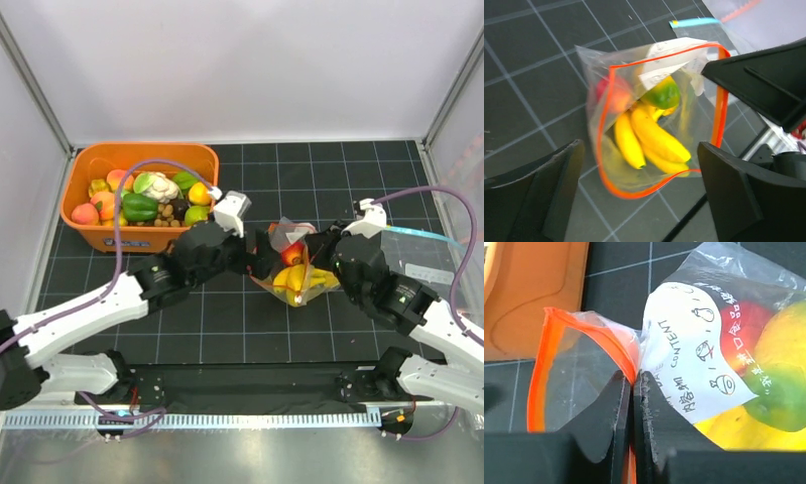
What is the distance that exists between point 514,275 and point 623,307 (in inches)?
5.41

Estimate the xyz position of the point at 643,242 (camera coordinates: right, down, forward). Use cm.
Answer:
(-0.2, -15.0, 46.5)

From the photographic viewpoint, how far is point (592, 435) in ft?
0.273

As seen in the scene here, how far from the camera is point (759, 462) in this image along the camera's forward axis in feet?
0.117

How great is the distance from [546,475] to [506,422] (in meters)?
0.521

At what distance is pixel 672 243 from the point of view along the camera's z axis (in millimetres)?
442

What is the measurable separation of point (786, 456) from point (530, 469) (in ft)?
0.078

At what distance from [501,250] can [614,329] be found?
0.818ft

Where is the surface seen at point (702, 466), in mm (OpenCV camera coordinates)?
(5, 9, 36)

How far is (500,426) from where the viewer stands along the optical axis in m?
0.525

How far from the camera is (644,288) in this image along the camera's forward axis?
1.474 feet

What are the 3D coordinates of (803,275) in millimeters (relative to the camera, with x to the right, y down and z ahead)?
(150, -83, 357)

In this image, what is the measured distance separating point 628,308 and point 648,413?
366 millimetres

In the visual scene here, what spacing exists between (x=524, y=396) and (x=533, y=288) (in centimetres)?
17.7

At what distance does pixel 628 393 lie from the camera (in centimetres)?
11.8

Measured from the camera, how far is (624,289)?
1.527ft

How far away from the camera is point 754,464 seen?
0.117 feet

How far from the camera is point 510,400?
0.525 meters
